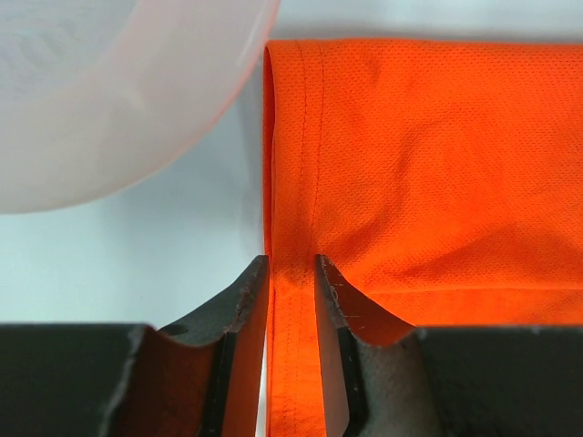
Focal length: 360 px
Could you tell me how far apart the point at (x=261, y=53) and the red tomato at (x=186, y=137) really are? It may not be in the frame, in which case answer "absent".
absent

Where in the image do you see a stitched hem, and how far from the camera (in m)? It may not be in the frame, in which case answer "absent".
(x=293, y=355), 0.201 m

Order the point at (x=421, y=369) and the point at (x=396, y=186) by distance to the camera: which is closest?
the point at (x=421, y=369)

